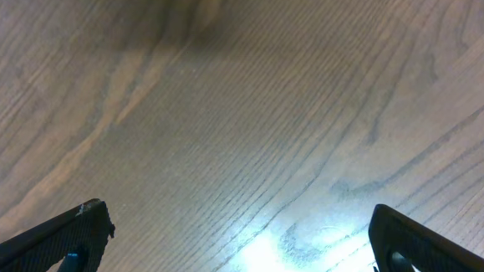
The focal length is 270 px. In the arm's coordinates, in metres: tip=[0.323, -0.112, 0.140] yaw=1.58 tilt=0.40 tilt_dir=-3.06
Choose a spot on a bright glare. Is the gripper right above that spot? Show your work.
Bright glare: pixel (280, 248)
Going straight down, the gripper lands at: (242, 159)
Gap right in the image: about 0.036 m
Gap up in the image: about -0.083 m
Image right, in the arm's axes = (cos(yaw), sin(yaw)) = (cos(1.58), sin(1.58)) = (-0.009, 1.000)
Image up, in the arm's axes = (-sin(yaw), cos(yaw)) = (-1.000, -0.009)
Move = gap right * image right + gap up * image up = 0.036 * (-0.009, 1.000) + (-0.083) * (-1.000, -0.009) = (0.083, 0.037) m
Target = tip + move = (0.323, -0.112) + (0.083, 0.037) = (0.406, -0.075) m
Length of the move = sqrt(0.083^2 + 0.037^2) = 0.091 m
Lined up (within 0.02 m)? 0.091 >= 0.02, so no
